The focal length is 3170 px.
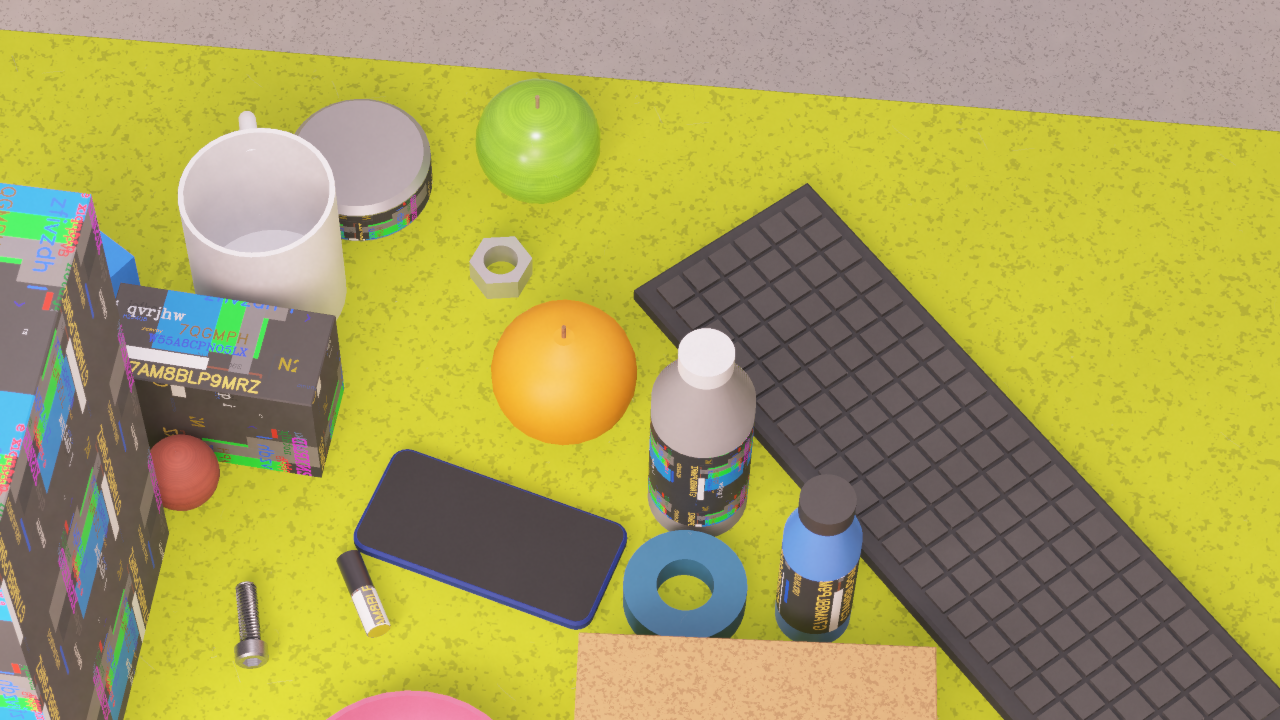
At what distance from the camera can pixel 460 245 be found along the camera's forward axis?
1.889 m

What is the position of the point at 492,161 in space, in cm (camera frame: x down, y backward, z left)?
(-11.7, -186.5, 8.7)

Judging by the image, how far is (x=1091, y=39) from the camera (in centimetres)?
298.7

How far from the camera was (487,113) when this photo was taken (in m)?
1.871

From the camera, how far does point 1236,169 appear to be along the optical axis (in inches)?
75.88

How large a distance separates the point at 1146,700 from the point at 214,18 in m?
1.516

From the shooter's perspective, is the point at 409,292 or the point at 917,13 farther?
the point at 917,13

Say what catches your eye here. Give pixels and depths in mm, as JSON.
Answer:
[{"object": "box", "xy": [235, 376], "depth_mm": 1744}, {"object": "mug", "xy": [263, 213], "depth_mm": 1872}]

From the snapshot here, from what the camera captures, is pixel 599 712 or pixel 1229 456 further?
pixel 1229 456

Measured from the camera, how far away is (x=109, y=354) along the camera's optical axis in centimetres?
157.8

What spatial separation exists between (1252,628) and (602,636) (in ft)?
1.205

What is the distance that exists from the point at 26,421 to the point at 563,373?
403 millimetres

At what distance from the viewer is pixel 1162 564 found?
1.768 metres

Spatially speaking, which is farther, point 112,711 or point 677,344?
point 677,344

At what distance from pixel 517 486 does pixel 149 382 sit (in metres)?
0.217

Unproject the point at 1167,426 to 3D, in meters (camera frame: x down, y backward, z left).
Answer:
(0.038, -1.831, -0.305)

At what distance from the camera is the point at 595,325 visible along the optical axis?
1775 mm

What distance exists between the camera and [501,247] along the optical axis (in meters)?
1.871
